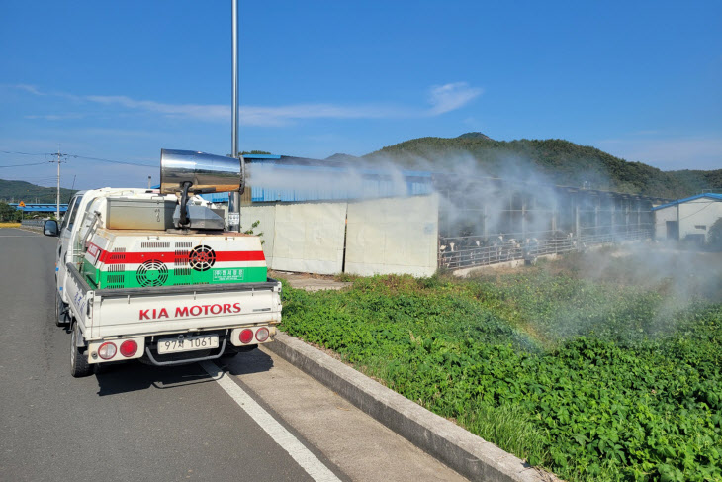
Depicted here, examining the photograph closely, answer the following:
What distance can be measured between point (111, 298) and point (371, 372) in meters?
2.88

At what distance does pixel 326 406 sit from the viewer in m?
4.98

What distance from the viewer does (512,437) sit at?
144 inches

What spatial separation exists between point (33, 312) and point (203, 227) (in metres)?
6.42

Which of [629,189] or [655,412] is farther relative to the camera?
[629,189]

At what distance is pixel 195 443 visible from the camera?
4113 millimetres

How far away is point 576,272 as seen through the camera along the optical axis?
1708 cm

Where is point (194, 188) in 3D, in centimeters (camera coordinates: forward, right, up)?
(641, -224, 70)

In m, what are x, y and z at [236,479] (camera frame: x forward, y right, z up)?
(3.55, -0.92, -1.77)

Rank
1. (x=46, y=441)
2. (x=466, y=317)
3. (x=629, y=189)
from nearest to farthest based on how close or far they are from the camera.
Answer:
(x=46, y=441) < (x=466, y=317) < (x=629, y=189)

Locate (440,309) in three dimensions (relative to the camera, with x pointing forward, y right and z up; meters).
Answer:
(9.50, 1.59, -1.36)

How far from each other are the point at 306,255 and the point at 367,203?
125 inches

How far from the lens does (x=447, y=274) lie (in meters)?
14.5

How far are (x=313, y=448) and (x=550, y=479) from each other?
6.17 ft

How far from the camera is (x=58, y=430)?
4344 mm

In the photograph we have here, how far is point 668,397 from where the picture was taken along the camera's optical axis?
5.16m

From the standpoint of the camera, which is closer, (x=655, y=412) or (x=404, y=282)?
(x=655, y=412)

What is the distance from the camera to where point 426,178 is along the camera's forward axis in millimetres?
18266

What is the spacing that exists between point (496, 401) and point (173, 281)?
12.2 feet

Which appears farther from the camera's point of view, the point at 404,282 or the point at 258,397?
the point at 404,282

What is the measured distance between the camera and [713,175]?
2280 centimetres

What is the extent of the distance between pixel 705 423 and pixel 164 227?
21.8 feet

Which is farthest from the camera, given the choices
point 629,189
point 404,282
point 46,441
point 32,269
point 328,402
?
point 629,189
